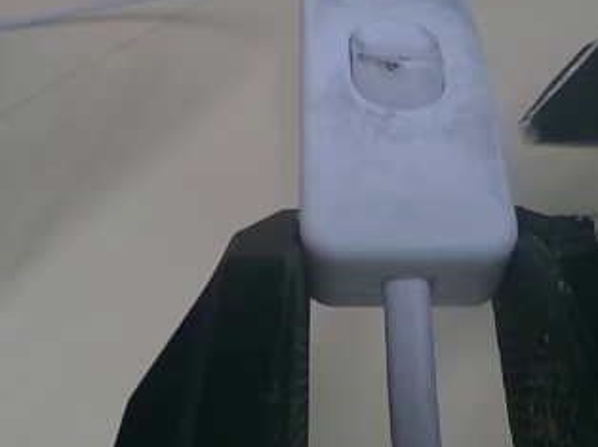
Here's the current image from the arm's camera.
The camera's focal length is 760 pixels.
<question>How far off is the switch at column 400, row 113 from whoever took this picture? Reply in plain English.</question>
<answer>The switch at column 400, row 113 sits about 9.9 cm away.</answer>
